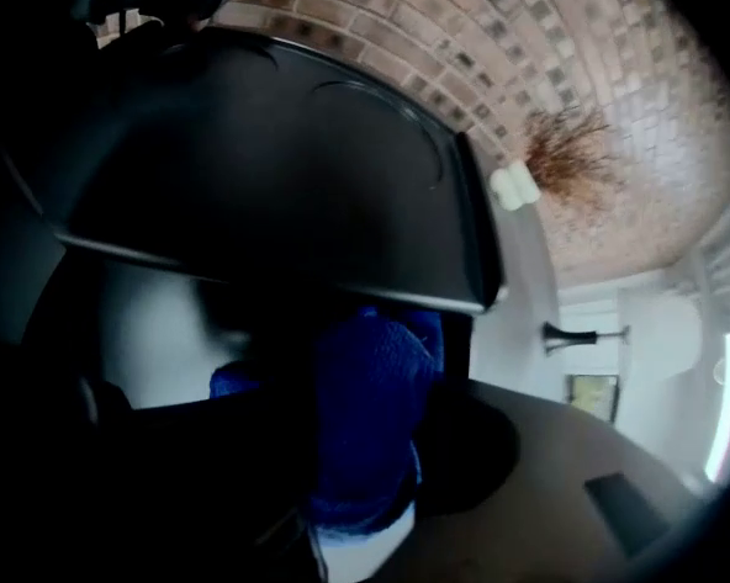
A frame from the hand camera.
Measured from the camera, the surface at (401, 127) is 88 millimeters away.
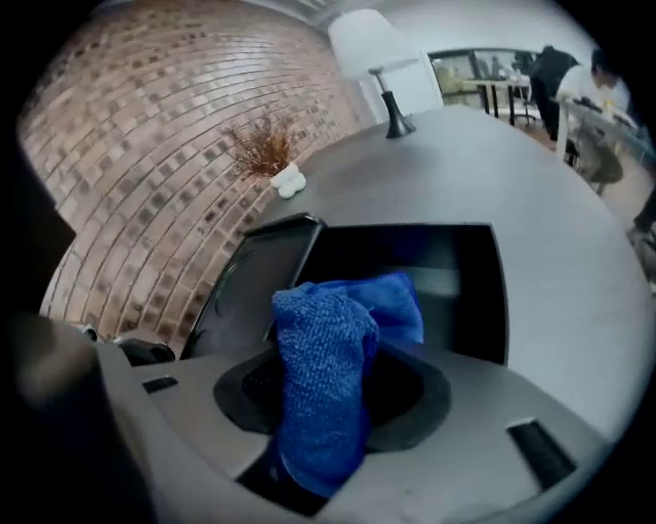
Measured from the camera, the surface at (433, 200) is 175 millimeters away.
